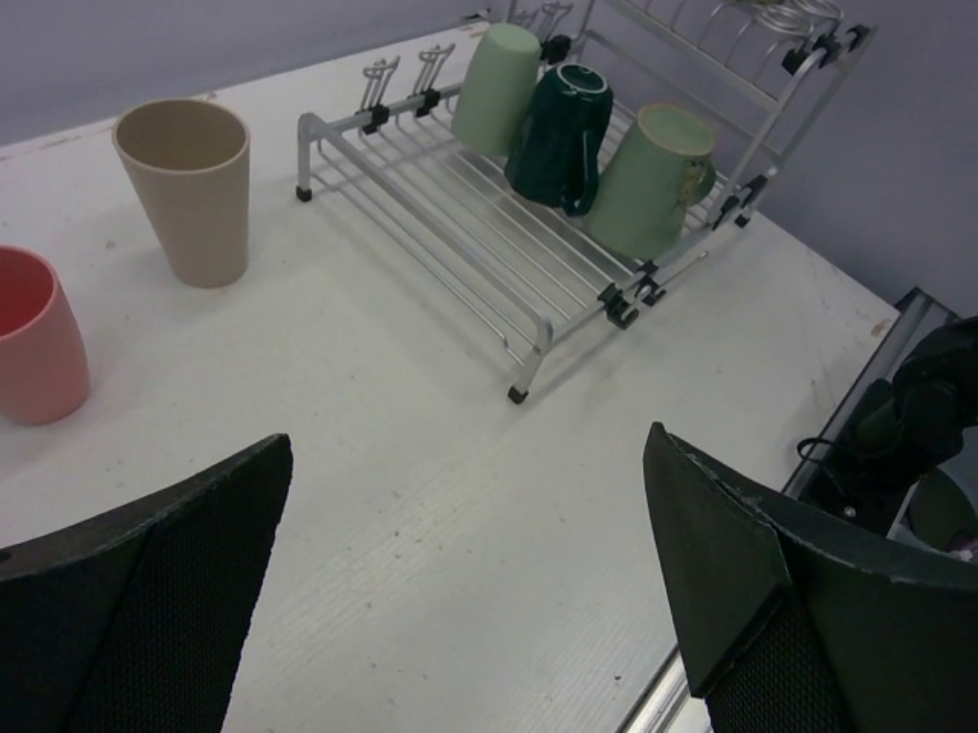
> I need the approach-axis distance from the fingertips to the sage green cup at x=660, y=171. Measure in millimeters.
385mm.
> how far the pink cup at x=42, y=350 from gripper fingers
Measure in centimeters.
33.1cm.
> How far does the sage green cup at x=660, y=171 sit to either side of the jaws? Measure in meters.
Right: 0.150m.
